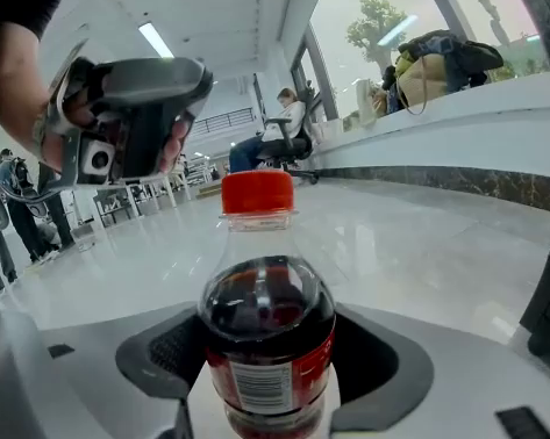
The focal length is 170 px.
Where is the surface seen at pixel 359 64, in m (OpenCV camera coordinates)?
(0.793, -1.403, 1.202)

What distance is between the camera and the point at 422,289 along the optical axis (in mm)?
201

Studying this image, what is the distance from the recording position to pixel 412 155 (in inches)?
28.21

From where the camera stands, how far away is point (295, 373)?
72 millimetres

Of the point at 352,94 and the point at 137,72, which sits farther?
the point at 352,94

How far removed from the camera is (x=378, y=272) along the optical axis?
0.893 feet

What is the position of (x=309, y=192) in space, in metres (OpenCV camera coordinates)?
(0.259, -0.202, 1.282)

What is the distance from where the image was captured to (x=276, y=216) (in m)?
0.086

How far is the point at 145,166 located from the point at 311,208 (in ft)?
2.439

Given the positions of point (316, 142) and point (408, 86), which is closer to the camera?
point (408, 86)

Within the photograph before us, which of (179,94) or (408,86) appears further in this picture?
(408,86)

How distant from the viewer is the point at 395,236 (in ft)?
1.218

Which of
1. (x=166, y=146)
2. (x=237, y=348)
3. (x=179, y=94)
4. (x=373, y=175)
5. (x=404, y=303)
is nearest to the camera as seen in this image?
(x=237, y=348)

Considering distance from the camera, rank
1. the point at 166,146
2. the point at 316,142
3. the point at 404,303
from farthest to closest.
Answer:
the point at 316,142
the point at 404,303
the point at 166,146

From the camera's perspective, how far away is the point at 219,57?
2.770 metres

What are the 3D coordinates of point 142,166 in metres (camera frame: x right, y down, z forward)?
(-0.117, -0.047, 0.128)

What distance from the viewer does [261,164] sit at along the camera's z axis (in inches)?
69.86

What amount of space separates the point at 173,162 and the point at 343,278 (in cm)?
29.7

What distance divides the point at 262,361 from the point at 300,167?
2.423 metres

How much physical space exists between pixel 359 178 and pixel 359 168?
7.5 cm

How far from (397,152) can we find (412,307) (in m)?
0.929

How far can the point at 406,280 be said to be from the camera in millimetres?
231

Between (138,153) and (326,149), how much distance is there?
1.840 metres
